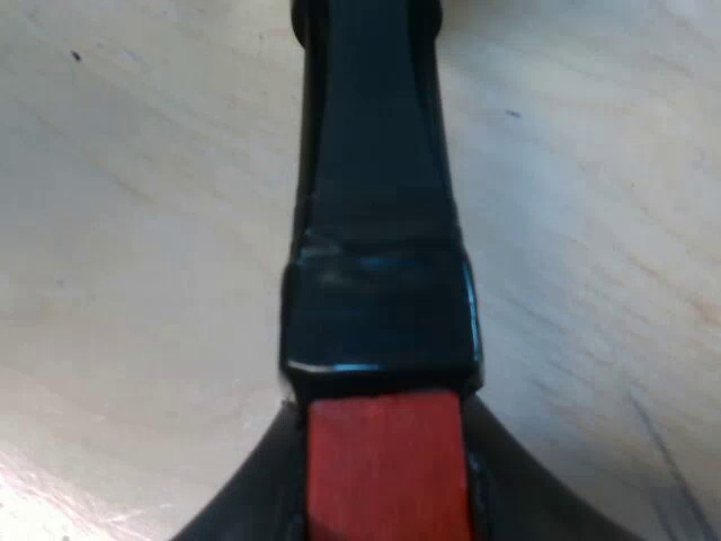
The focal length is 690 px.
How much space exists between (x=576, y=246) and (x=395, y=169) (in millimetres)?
105

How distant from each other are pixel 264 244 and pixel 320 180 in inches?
3.84

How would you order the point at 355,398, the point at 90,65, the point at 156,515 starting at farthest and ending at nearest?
1. the point at 90,65
2. the point at 156,515
3. the point at 355,398

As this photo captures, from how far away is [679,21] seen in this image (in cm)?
21.1

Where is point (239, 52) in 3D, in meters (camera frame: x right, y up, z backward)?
(-0.040, 0.071, -0.213)

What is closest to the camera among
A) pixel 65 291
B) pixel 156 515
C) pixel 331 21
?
pixel 331 21

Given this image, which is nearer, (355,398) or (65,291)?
(355,398)

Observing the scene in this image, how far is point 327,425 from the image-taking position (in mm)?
85

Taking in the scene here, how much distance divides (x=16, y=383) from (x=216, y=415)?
5.4 cm

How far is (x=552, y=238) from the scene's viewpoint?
0.19m

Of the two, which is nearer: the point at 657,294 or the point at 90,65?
the point at 657,294

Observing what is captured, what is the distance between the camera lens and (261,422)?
6.88 inches

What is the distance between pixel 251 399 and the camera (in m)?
0.18

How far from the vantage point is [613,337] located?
0.18 meters

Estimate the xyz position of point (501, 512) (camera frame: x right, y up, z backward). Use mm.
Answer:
(14, -25, -75)

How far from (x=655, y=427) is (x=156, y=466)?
12.4cm

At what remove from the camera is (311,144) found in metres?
0.10

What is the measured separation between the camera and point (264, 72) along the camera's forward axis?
0.691 feet

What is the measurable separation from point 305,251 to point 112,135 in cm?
13.7

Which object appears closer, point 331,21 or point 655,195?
point 331,21

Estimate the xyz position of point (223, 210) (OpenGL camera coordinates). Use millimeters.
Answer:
(-42, 21, -196)

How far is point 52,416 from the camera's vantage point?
177 millimetres

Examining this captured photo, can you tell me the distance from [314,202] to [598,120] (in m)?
0.13
